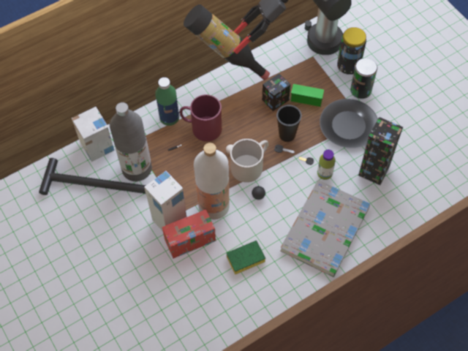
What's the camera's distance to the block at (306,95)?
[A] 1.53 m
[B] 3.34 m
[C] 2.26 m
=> [C] 2.26 m
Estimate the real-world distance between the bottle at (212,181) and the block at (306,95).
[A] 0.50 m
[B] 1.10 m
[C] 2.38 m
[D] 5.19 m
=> [A] 0.50 m
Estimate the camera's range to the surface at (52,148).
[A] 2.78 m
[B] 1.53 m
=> [A] 2.78 m
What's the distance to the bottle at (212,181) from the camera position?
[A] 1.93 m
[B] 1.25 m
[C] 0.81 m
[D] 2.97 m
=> [A] 1.93 m
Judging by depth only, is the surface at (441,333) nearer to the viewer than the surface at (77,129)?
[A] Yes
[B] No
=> [B] No
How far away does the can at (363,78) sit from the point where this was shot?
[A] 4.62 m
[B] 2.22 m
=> [B] 2.22 m
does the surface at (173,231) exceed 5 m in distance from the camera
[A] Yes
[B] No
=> [B] No
